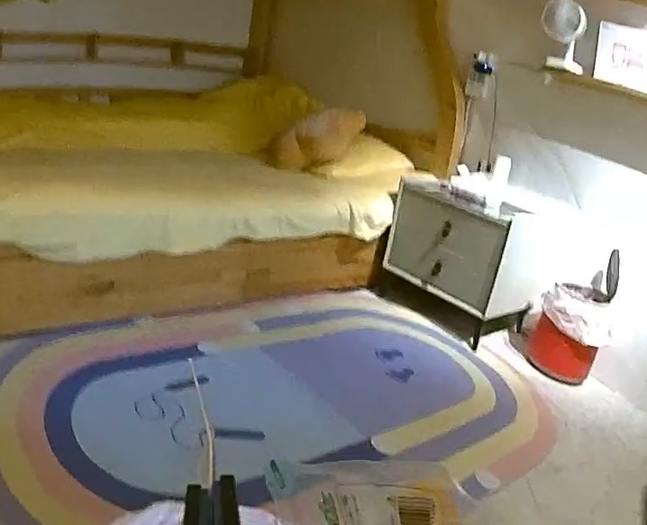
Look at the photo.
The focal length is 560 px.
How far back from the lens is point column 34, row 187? 1.20m
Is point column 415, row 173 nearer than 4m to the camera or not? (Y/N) Y
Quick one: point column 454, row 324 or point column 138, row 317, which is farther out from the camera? point column 454, row 324
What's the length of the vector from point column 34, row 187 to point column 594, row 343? 1.63m
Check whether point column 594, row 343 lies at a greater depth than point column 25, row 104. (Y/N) N
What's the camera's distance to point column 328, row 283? 1.84m
